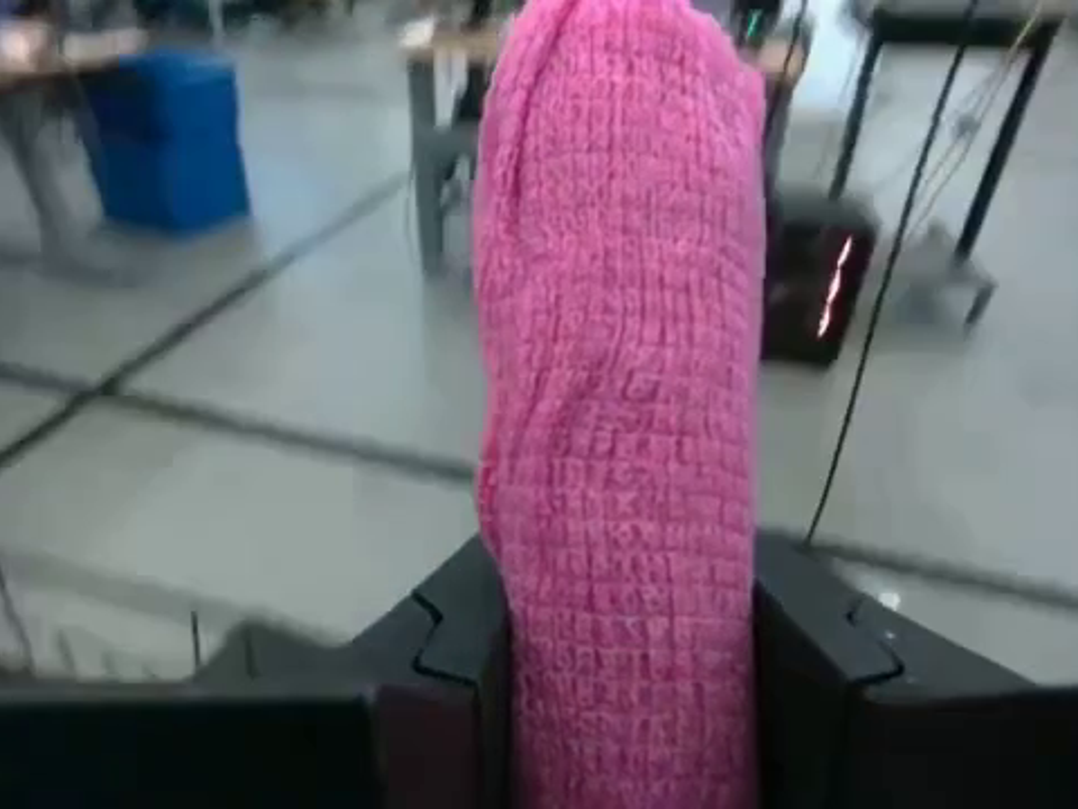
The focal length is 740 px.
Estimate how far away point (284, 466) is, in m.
1.843
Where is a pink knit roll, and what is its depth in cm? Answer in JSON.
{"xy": [618, 237], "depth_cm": 7.7}
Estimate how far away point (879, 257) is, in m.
2.524
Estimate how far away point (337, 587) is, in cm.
154.0
